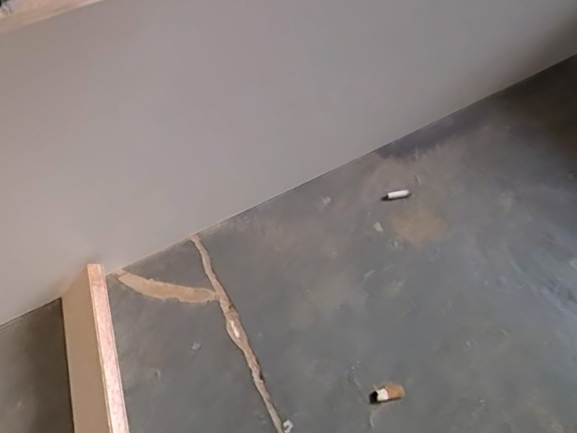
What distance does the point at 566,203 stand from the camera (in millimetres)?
673

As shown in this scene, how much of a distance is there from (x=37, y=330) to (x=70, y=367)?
5.9 centimetres

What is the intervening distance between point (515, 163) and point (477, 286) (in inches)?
7.69

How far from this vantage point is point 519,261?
0.624 meters

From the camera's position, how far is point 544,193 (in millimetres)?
681

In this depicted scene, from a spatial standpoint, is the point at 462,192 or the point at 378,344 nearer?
the point at 378,344

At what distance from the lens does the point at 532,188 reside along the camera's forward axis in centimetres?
68.3

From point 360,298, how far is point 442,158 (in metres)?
0.238

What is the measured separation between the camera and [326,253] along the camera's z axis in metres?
0.604

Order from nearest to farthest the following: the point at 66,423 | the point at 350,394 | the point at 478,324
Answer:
the point at 66,423, the point at 350,394, the point at 478,324

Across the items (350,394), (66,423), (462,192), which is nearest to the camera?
(66,423)

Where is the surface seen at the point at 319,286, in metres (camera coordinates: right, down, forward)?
(0.030, 0.078, 0.582)

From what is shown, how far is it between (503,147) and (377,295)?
0.291m

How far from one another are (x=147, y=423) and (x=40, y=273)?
0.624ft

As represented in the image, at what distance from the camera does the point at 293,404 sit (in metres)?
0.509

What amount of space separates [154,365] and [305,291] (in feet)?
0.605

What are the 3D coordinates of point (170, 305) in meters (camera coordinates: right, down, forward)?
(-0.134, 0.099, 0.547)

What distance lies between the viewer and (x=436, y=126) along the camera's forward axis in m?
0.749

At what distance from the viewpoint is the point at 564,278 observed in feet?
2.012

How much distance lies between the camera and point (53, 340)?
19.78 inches

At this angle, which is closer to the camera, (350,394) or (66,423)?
(66,423)

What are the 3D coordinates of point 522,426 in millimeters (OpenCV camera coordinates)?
(210, 193, 528)

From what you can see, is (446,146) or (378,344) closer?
(378,344)
